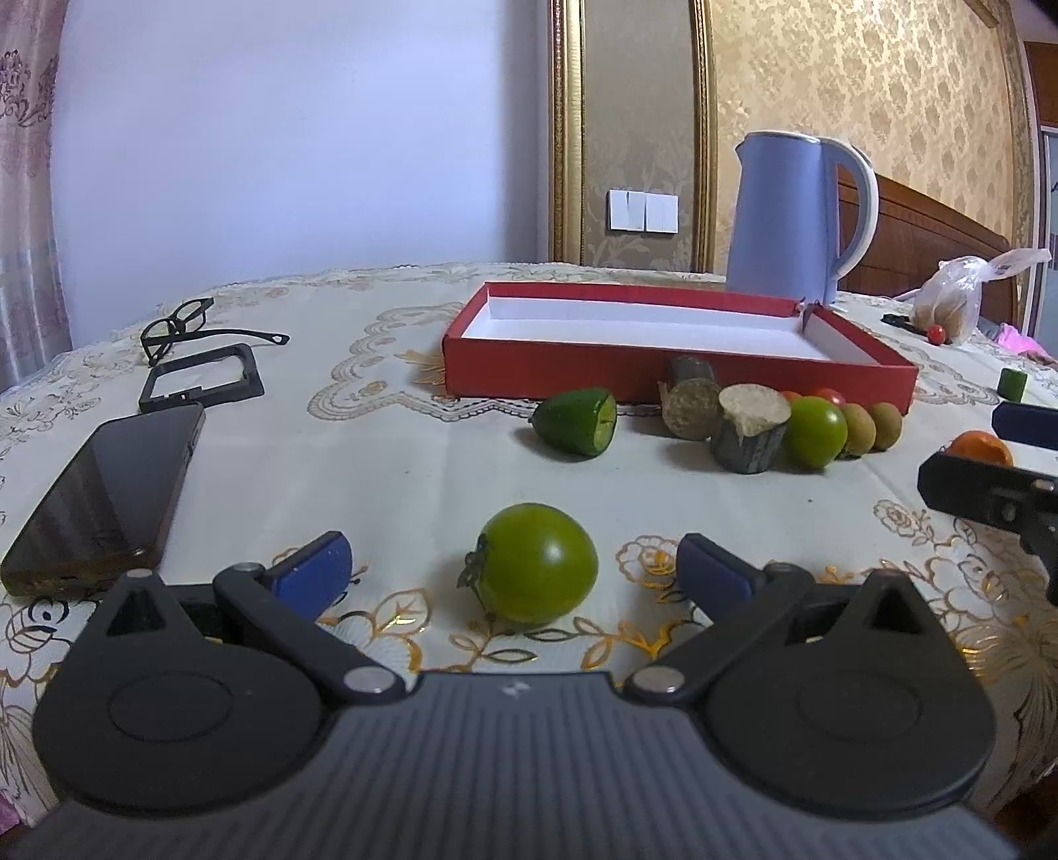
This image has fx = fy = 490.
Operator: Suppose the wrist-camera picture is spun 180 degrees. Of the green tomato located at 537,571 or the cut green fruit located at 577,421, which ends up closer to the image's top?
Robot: the green tomato
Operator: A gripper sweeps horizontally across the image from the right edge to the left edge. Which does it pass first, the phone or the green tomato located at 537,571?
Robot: the green tomato
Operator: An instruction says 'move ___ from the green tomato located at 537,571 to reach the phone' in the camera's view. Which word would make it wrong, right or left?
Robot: right
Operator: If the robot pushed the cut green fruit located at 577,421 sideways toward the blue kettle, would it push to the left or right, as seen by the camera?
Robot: right
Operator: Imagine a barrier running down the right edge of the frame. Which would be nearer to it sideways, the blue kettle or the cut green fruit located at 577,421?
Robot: the blue kettle
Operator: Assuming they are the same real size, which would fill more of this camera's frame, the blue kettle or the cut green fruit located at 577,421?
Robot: the cut green fruit
